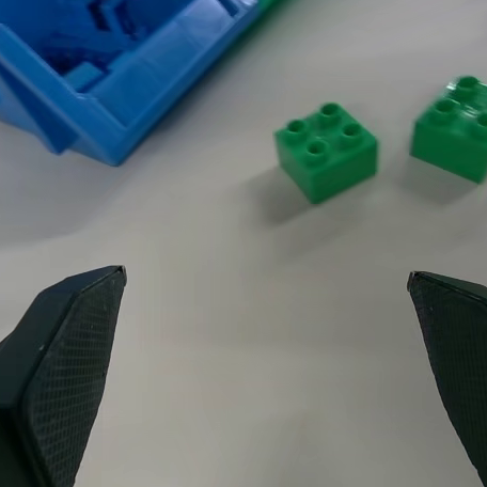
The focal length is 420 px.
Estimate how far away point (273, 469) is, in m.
0.110
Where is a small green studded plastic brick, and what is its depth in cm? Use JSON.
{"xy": [327, 151], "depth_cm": 16.0}
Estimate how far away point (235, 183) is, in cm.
19.2
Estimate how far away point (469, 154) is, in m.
0.154
